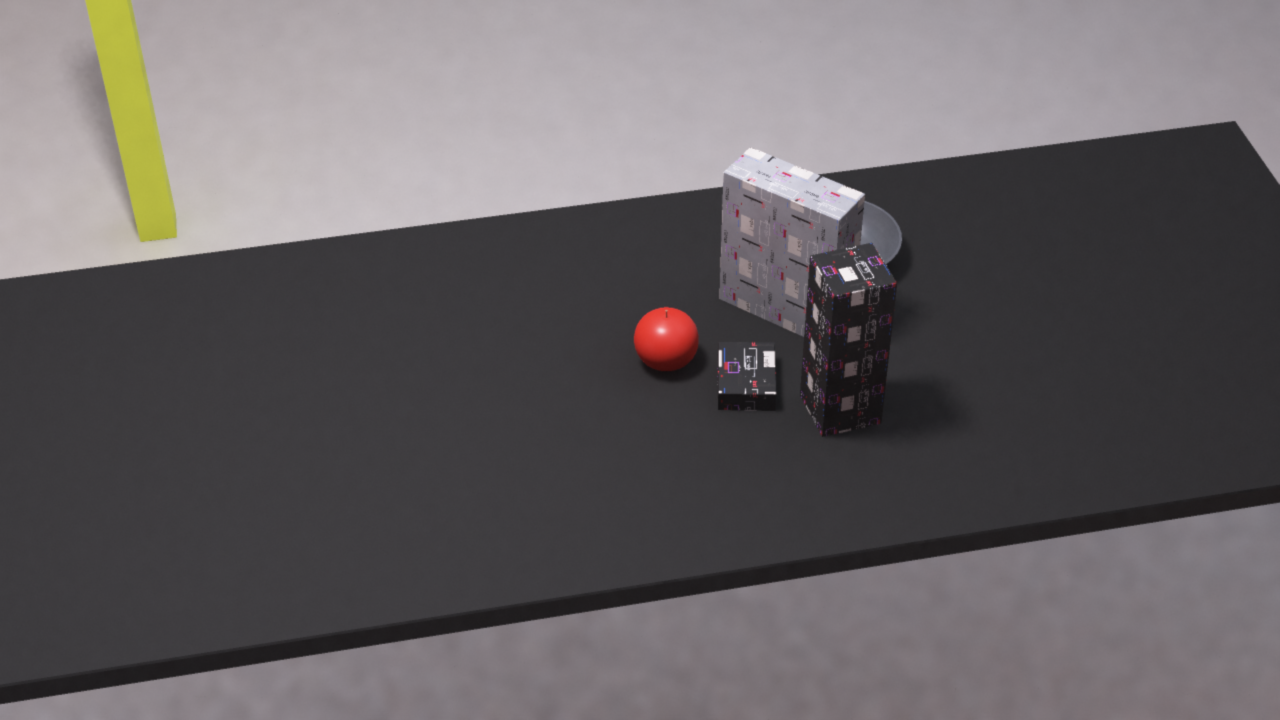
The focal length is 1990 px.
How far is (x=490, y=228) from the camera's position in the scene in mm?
2476

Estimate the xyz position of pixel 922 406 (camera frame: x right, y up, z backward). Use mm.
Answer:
(318, -52, -2244)

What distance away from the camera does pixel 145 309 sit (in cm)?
236.8

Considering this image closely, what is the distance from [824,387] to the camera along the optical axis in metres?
2.16

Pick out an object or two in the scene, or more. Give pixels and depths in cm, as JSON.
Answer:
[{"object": "box", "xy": [847, 338], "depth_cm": 211.5}]

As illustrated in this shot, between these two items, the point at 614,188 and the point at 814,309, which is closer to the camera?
the point at 814,309

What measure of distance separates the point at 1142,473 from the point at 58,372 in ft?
4.03

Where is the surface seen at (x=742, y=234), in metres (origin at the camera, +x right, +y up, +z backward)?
(0.118, 0.144, -2.288)

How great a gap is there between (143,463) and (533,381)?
442mm

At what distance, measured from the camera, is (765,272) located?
230.2 centimetres

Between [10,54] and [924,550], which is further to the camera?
[10,54]

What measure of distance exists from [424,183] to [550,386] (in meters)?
1.74

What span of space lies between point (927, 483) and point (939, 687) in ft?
3.14

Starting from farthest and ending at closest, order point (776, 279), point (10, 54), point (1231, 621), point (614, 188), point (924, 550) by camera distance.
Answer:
point (10, 54) → point (614, 188) → point (1231, 621) → point (776, 279) → point (924, 550)

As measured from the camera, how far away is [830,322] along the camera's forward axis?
209.5 centimetres

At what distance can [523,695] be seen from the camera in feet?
9.92

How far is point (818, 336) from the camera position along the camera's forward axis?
2145 mm

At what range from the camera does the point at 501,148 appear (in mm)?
4016
